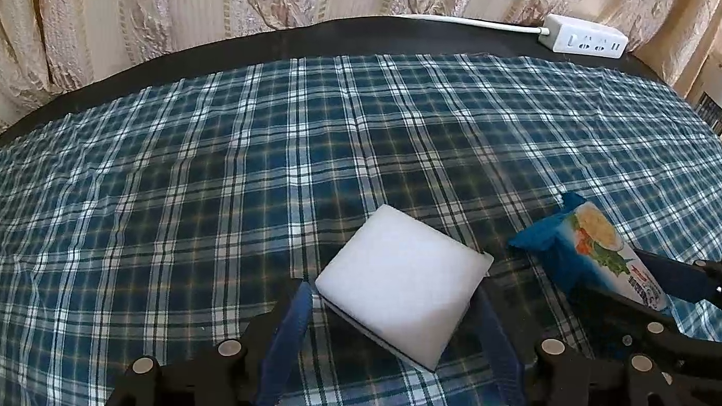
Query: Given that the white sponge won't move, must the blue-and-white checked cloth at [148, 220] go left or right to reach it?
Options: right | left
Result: right
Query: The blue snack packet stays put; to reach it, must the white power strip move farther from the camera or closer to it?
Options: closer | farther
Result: closer
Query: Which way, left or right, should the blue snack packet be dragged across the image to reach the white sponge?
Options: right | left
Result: left
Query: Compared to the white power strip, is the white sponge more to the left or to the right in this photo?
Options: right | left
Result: left
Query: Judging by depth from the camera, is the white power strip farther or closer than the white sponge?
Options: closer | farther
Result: farther
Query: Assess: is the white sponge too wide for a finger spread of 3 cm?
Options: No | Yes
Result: Yes
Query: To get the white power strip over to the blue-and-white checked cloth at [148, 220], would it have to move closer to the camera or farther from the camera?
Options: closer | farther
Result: closer
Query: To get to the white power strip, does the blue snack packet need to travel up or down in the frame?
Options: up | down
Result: up
